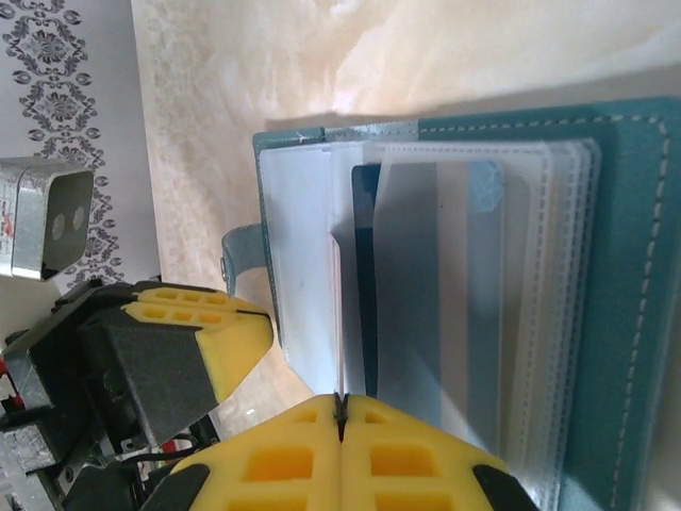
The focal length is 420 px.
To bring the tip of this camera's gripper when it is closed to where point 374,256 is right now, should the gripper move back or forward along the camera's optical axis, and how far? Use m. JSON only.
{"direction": "forward", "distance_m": 0.029}

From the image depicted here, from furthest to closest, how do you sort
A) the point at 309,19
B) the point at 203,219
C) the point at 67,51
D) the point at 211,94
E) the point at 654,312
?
the point at 67,51 > the point at 203,219 > the point at 211,94 > the point at 309,19 > the point at 654,312

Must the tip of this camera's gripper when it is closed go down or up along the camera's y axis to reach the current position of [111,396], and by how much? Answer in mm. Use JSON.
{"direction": "down", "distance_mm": 22}

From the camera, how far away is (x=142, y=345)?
168mm

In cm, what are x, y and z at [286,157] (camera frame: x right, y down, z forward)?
(-2.0, -3.8, 15.4)

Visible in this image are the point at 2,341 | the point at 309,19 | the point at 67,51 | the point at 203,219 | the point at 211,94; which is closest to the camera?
the point at 309,19

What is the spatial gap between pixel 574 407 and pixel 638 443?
0.011 m

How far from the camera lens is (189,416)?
179 mm

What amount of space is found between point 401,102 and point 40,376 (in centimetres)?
15.2

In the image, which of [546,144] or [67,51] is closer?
[546,144]

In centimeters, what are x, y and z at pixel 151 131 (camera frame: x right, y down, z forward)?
(-18.1, -12.3, 39.9)

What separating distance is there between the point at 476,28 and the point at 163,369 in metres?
0.162

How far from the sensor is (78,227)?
0.181 meters

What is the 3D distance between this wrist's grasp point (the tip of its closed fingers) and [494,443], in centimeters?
3.5

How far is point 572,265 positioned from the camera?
74 mm

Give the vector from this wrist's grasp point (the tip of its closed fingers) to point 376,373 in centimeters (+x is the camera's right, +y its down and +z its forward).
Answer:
(1.0, 0.0, 3.6)

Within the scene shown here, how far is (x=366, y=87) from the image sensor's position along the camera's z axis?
0.402 feet

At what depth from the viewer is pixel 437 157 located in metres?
0.095

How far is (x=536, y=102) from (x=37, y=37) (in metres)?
0.523

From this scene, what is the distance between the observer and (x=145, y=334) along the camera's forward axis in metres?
0.167

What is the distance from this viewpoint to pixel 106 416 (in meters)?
0.178

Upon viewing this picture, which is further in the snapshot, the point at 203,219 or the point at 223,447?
the point at 203,219

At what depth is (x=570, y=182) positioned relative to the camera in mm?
71

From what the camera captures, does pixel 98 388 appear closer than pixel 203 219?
Yes

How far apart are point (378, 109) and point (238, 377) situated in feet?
0.422

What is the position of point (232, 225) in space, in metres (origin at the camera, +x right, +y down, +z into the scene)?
(-0.065, -0.021, 0.250)

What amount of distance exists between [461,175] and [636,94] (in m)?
0.033
